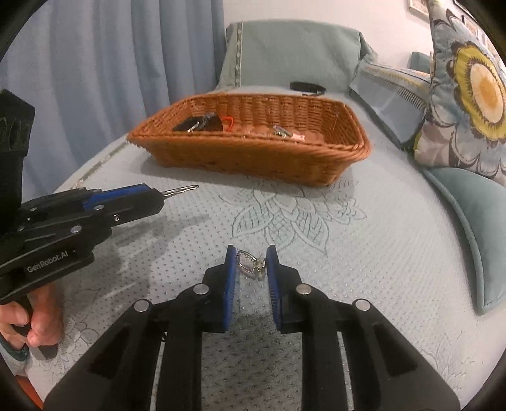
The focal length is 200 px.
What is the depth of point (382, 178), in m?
0.227
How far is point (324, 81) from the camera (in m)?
0.828
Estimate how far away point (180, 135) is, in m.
0.178
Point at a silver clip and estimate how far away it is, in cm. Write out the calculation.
Pixel: (255, 271)
Edges: (246, 276), (254, 256)
Size in the image = √((254 − 246)² + (276 − 256)²) = 22 px
True size ≈ 1.6 cm
Distance = focal length × true size / size in the image = 200 × 1.6 / 22 = 14.5 cm
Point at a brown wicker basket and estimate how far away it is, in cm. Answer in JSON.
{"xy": [329, 147], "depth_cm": 14.7}
